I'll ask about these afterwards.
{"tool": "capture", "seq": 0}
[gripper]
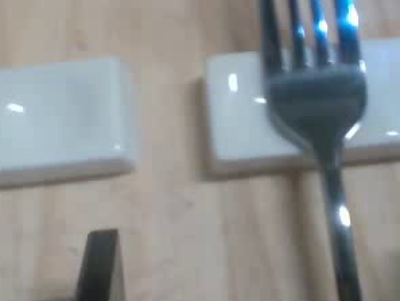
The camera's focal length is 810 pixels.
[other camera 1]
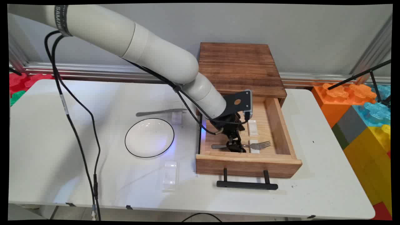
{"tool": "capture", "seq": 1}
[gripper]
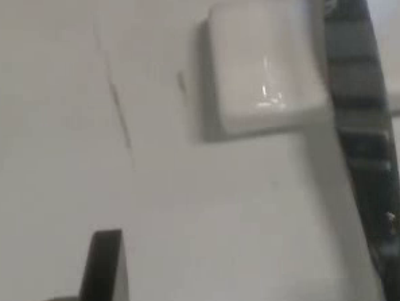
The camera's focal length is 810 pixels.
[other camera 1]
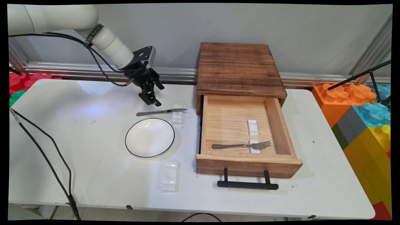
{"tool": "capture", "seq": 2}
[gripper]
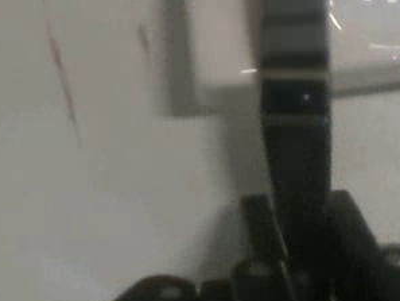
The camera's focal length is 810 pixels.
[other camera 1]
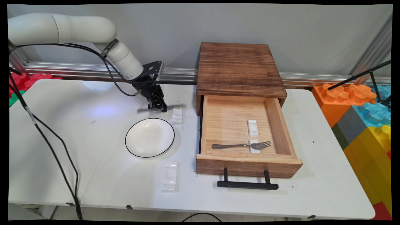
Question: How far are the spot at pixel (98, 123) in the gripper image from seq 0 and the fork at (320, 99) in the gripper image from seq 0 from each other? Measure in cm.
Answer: 6

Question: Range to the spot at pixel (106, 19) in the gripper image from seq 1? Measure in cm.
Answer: 29

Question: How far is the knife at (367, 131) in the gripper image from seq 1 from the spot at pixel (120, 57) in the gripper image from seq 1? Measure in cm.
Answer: 9

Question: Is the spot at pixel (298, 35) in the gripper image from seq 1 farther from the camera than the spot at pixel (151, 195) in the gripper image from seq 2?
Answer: yes

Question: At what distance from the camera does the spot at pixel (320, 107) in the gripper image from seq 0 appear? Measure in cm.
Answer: 22

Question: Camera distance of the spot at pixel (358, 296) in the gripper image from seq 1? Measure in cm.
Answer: 27

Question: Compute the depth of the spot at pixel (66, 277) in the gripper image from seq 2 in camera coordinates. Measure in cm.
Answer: 21

